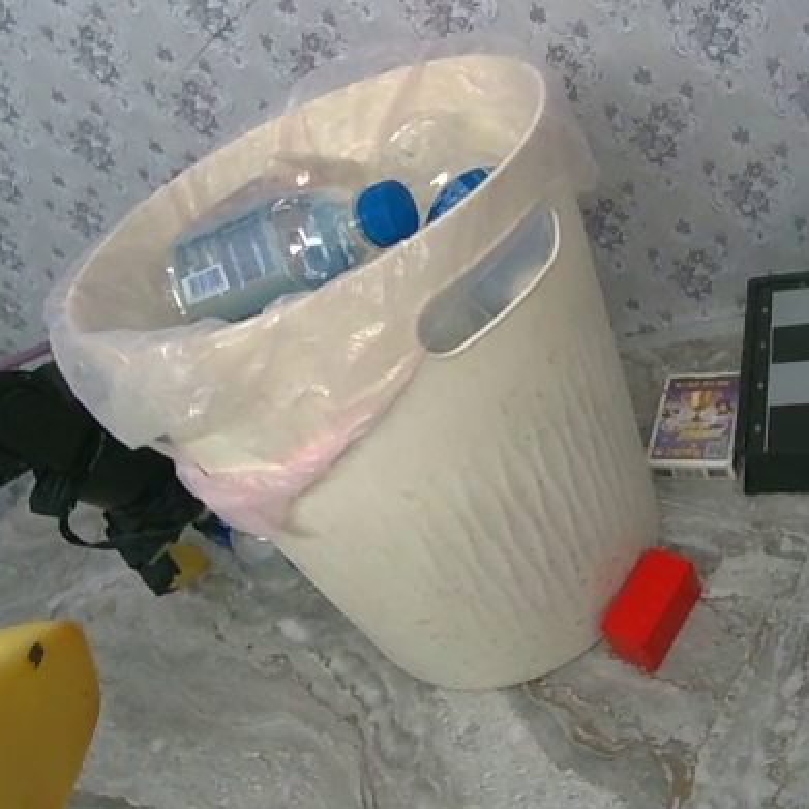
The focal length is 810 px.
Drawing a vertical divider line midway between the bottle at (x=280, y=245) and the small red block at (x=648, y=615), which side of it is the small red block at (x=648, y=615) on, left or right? Right
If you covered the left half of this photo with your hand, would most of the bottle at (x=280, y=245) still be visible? No
